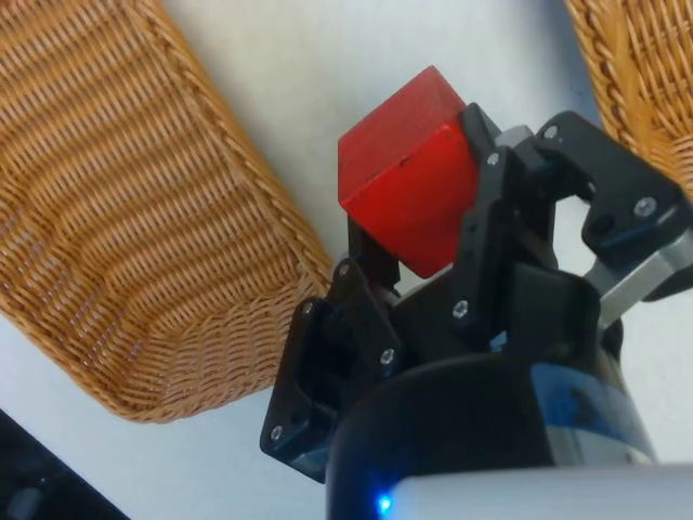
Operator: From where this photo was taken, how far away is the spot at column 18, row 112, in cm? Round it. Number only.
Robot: 38
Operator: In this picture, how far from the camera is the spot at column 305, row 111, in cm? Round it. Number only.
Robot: 38
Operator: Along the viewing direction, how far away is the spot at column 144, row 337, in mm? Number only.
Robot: 478
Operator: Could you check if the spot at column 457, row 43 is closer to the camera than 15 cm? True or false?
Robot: False.
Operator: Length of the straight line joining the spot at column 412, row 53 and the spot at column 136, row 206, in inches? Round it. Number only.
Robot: 8
